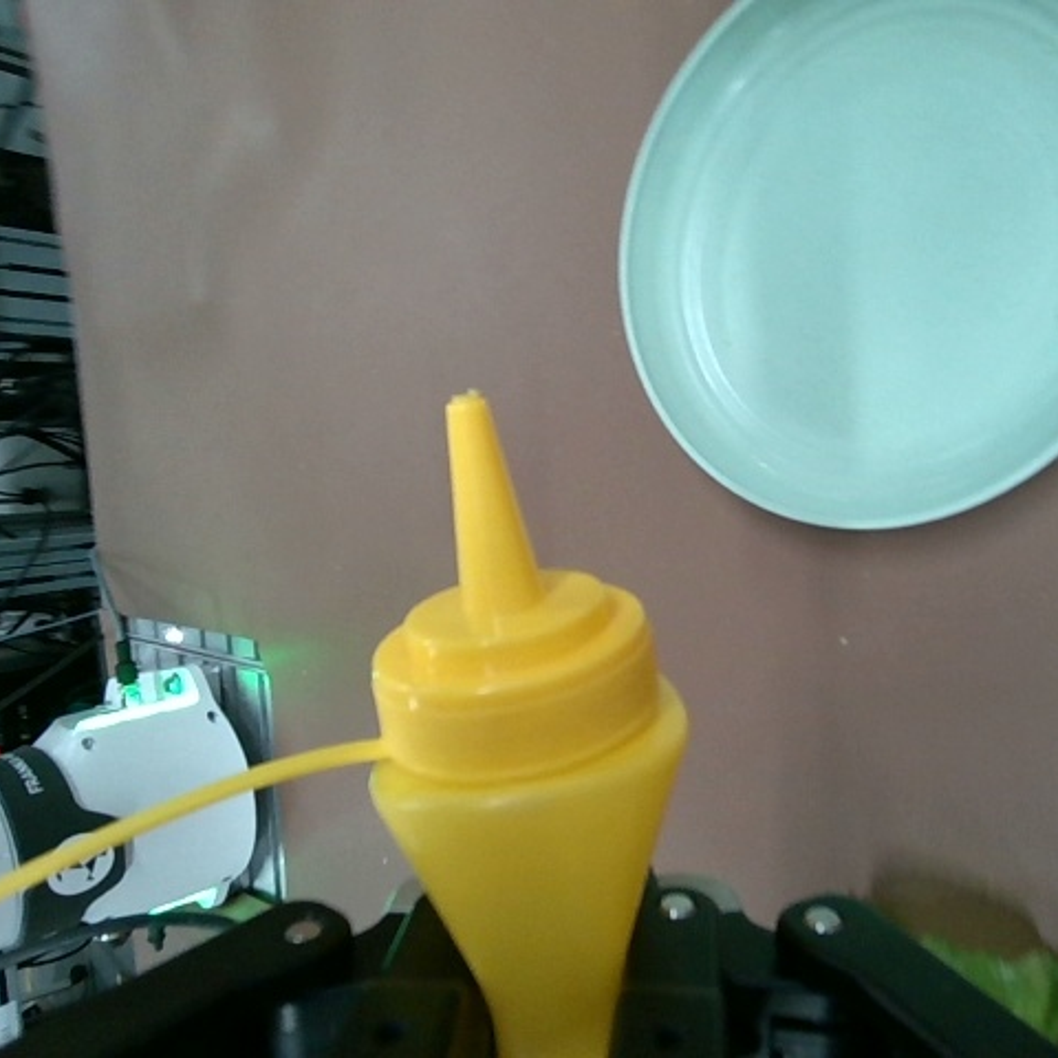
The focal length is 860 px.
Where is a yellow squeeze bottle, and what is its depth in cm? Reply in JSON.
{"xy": [530, 715], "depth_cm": 10.3}
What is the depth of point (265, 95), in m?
0.533
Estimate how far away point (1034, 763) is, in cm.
29.4
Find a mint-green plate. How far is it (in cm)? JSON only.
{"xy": [907, 232], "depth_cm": 30.0}
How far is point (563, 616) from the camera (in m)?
0.110
